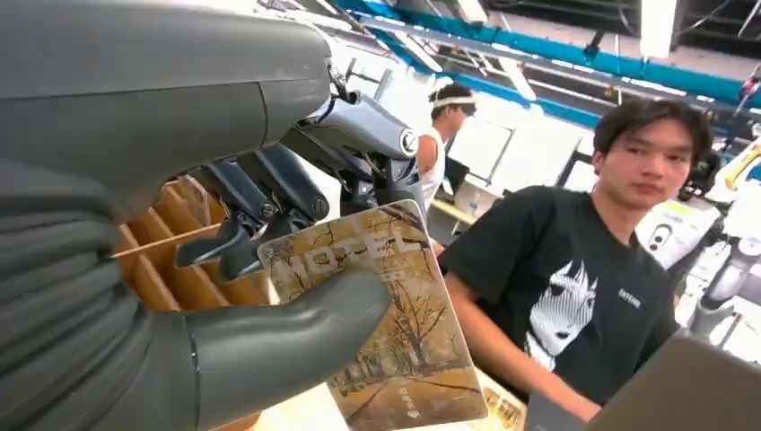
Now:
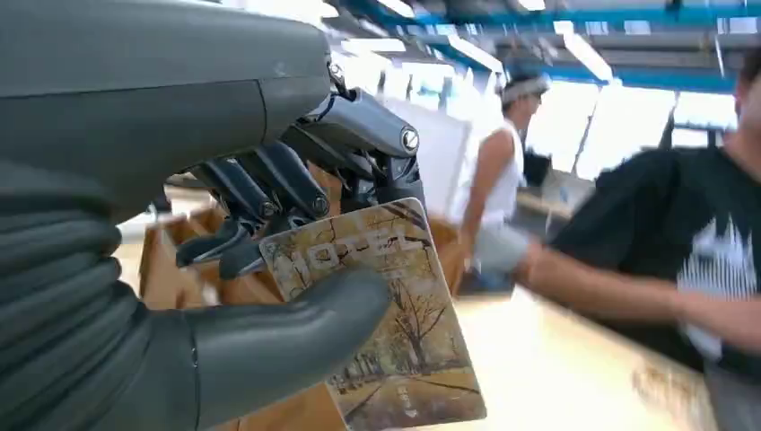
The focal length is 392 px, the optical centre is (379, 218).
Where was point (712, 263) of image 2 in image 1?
[561, 297]
